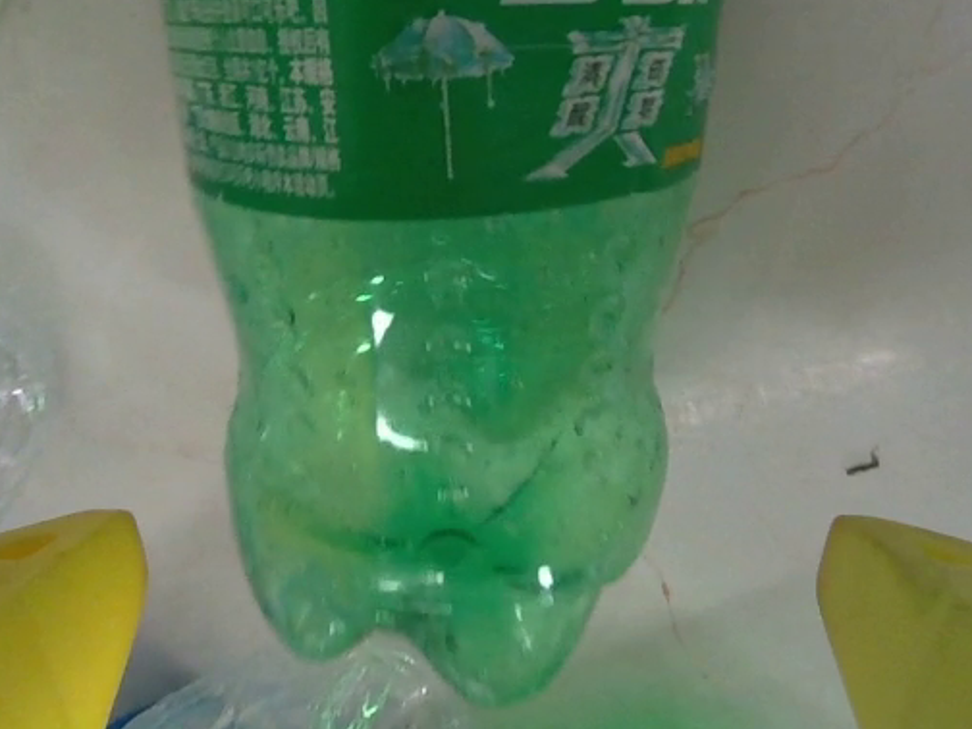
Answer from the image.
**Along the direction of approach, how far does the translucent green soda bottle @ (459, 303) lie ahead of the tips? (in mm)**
6

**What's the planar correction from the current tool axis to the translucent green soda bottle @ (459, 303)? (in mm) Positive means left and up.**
[3, 32]

